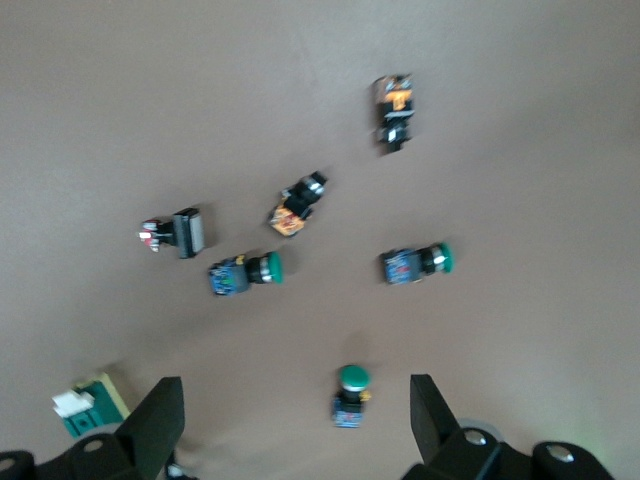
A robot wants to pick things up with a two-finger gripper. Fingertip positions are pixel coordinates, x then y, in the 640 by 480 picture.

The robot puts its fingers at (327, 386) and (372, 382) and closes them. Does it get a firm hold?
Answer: Yes

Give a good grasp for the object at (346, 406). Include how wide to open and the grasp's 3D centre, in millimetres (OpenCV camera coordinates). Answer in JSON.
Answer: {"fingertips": [[334, 386], [373, 387]], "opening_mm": 53, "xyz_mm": [42, 191, 508]}

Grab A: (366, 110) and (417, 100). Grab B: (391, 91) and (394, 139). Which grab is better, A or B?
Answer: A

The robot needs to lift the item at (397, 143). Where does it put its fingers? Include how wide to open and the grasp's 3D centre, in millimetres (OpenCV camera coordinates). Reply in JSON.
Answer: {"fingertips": [[370, 117], [415, 113]], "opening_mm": 50, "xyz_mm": [76, -136, 417]}

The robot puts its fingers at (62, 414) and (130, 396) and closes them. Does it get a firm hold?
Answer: Yes

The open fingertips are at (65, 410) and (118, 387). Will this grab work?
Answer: Yes

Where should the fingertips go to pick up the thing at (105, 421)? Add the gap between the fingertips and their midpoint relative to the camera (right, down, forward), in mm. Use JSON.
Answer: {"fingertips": [[75, 373], [118, 421]], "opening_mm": 81, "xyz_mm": [-272, 190, 465]}

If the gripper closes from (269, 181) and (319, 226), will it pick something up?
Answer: Yes

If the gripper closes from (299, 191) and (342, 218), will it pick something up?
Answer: No

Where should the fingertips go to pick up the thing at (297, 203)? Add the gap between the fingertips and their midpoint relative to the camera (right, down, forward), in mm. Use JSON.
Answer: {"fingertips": [[274, 186], [318, 215]], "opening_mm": 59, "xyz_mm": [-29, -45, 434]}

